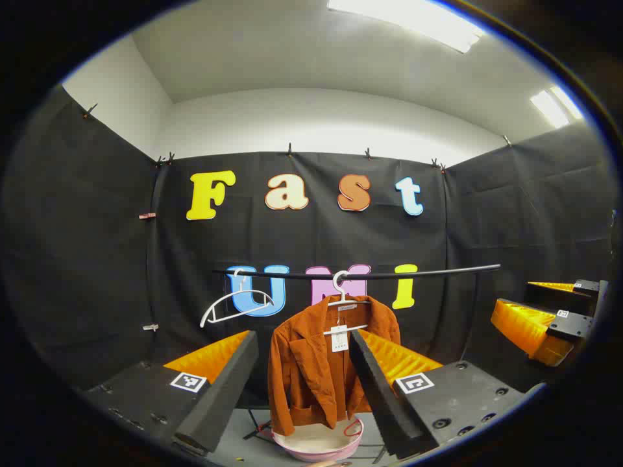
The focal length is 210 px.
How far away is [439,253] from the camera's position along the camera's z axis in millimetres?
1127

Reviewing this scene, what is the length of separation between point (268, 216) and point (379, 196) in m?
0.644

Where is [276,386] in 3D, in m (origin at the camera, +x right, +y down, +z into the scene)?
(-0.091, 0.471, 0.409)

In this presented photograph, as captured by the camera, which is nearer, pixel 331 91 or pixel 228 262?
pixel 228 262

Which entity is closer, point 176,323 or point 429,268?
point 176,323

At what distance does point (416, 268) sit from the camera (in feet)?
3.583

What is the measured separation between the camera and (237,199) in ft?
3.515

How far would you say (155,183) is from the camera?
39.67 inches

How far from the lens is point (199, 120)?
4.790ft

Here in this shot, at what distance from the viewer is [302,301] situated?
997mm

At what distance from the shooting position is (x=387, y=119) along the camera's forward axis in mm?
1611

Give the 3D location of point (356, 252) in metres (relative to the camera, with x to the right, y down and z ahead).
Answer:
(0.244, 0.117, 1.098)

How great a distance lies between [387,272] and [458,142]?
1686 mm

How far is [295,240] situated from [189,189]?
71.2 cm

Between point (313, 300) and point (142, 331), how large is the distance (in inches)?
37.93

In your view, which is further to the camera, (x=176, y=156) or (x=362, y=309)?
(x=176, y=156)

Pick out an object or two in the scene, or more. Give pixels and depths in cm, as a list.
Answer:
- rail (356, 276): 52.2 cm

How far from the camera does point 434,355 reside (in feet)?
3.283
